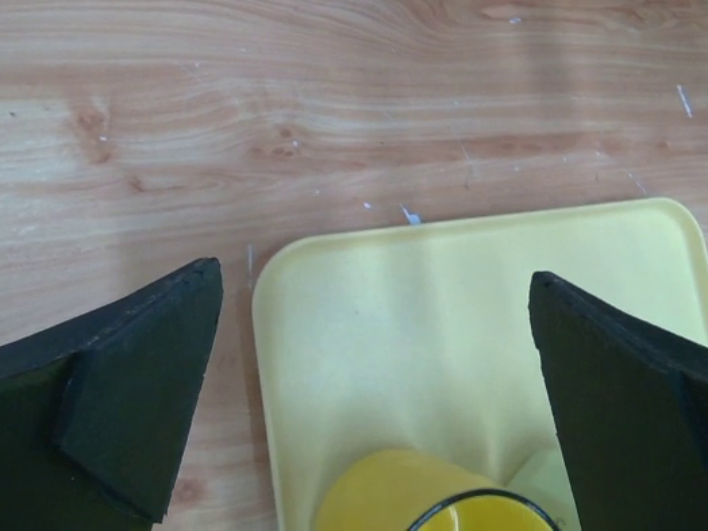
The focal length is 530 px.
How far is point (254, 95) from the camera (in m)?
0.278
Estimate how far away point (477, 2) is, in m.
0.343
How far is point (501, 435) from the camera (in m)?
0.292
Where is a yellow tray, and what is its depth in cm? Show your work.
Location: (392, 331)
Edges: (475, 219), (509, 479)
Span in pixels = √((509 − 475)² + (479 − 219)²) = 262 px
True span ≈ 14.5 cm
Depth = focal length × true span / span in pixels = 530 × 14.5 / 262 = 29.3 cm
